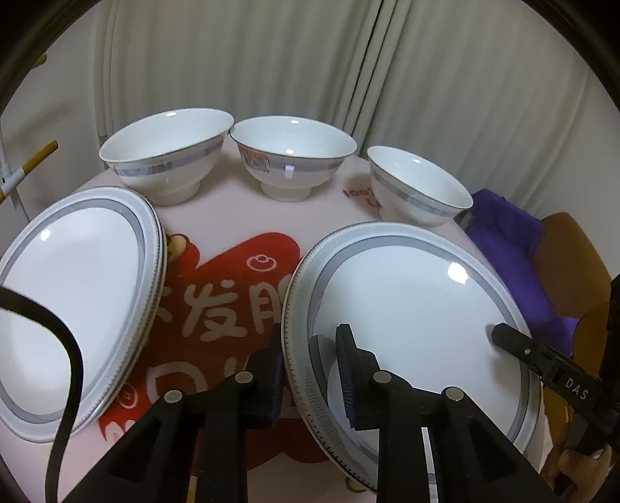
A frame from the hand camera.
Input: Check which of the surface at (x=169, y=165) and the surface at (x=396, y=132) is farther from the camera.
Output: The surface at (x=396, y=132).
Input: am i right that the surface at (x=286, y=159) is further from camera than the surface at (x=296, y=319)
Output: Yes.
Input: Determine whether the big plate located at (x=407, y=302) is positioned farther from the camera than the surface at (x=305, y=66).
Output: No.
